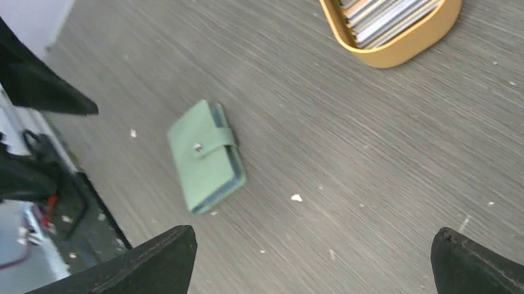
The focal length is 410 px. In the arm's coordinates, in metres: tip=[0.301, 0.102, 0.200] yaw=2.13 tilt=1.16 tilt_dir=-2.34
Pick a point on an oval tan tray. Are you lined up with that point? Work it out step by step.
Oval tan tray: at (430, 29)
Where the gripper would land if lowered vertically: (433, 258)
Offset right in the picture ≈ 0.017 m
Offset up in the picture ≈ 0.170 m
Picture right, in the arm's axes = (cos(yaw), sin(yaw)) = (cos(2.13), sin(2.13)) = (-0.531, 0.848)
Picture up, in the arm's axes = (-sin(yaw), cos(yaw)) = (-0.848, -0.531)
Move = offset right × picture right + offset up × picture up = 0.017 × (-0.531, 0.848) + 0.170 × (-0.848, -0.531) = (-0.153, -0.076) m
Target = tip + move = (0.301, 0.102) + (-0.153, -0.076) = (0.148, 0.026) m
Distance to move = √((-0.153)² + (-0.076)²) = 0.171 m
Lined up (within 0.02 m)? 0.171 ≥ 0.02, so no
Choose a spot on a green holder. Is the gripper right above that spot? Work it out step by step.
Green holder: at (201, 139)
Where the gripper would land if lowered vertically: (433, 258)
Offset right in the picture ≈ -0.232 m
Offset up in the picture ≈ 0.129 m
Picture right, in the arm's axes = (cos(yaw), sin(yaw)) = (cos(2.13), sin(2.13)) = (-0.531, 0.848)
Picture up, in the arm's axes = (-sin(yaw), cos(yaw)) = (-0.848, -0.531)
Move = offset right × picture right + offset up × picture up = -0.232 × (-0.531, 0.848) + 0.129 × (-0.848, -0.531) = (0.014, -0.265) m
Target = tip + move = (0.301, 0.102) + (0.014, -0.265) = (0.315, -0.163) m
Distance to move = √(0.014² + (-0.265)²) = 0.265 m
Lined up (within 0.02 m)? 0.265 ≥ 0.02, so no
